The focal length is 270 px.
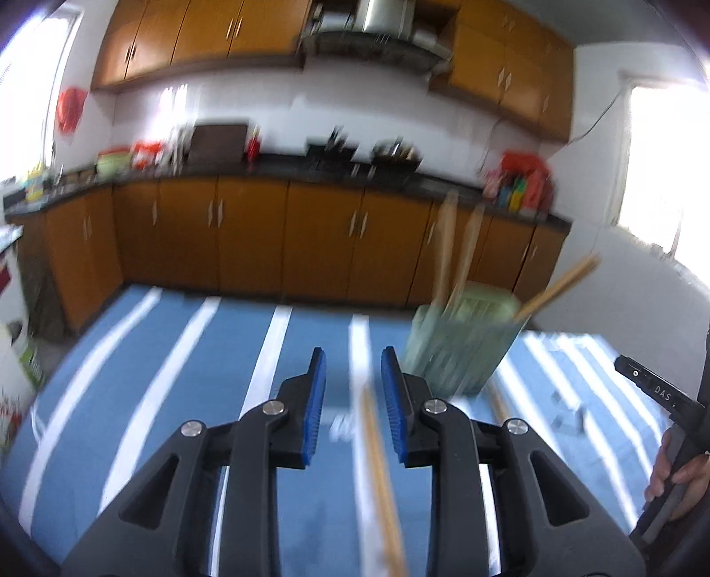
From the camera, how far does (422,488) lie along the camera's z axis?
0.747 feet

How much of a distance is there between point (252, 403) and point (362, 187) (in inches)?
48.78

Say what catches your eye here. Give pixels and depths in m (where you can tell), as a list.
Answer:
- dark countertop (284, 167)
- blue-and-white striped tablecloth (178, 377): 0.294 m

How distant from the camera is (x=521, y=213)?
1667 millimetres

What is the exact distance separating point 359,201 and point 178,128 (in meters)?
1.417

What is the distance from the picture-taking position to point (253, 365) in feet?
1.146

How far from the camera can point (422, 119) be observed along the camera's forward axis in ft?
5.429

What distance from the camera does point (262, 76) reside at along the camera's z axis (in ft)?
4.535

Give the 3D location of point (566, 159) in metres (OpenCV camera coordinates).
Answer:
(1.681, -1.035, 1.492)

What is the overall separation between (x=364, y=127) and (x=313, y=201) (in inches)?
31.56

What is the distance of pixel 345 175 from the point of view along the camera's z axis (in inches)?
53.74

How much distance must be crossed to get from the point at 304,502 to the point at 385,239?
1386 mm

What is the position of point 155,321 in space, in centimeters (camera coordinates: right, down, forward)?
(-33.5, 5.4, 37.0)

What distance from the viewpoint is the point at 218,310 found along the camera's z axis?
1.428 feet

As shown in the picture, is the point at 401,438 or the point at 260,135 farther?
the point at 260,135

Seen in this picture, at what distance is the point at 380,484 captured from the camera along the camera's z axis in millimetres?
227

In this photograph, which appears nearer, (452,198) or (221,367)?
(221,367)
